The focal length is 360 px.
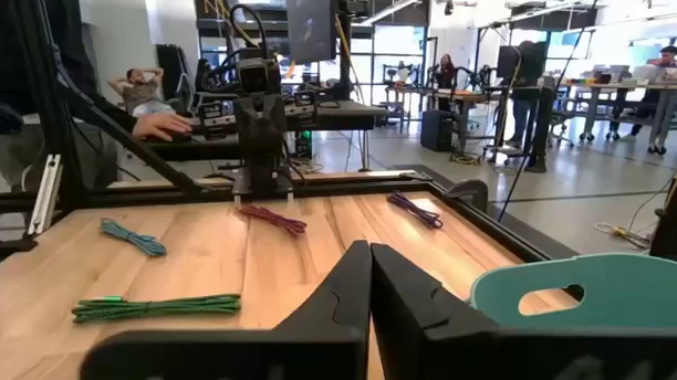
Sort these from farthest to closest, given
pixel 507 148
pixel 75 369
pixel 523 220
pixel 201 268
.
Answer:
pixel 507 148
pixel 523 220
pixel 201 268
pixel 75 369

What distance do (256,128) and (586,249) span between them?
8.860ft

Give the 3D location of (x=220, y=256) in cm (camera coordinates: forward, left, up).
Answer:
(51.4, 16.9, -9.6)

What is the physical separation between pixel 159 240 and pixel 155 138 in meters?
0.56

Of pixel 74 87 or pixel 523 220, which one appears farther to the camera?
pixel 523 220

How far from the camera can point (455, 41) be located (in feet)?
18.17

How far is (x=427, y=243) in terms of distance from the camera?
1.858ft

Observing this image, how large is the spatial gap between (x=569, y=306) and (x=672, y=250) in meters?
2.27

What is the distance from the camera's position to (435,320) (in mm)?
61

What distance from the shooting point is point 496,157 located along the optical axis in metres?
4.87

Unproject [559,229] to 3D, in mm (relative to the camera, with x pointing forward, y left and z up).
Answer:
(2848, -1760, -313)

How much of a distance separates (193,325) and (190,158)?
0.77 m

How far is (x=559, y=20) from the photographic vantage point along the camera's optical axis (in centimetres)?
536.8

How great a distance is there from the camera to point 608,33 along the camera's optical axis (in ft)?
17.80

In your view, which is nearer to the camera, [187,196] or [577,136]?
[187,196]

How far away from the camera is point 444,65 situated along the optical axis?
17.429 ft

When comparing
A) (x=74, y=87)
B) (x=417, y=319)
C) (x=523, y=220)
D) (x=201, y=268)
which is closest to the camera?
(x=417, y=319)

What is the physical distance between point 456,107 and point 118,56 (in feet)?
16.14

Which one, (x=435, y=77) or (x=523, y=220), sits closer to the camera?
(x=523, y=220)

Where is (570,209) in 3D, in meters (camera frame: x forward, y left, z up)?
(3.288, -2.133, -0.179)

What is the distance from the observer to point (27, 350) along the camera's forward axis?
0.33m

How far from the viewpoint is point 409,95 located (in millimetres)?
5819

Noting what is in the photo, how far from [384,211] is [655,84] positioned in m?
5.93
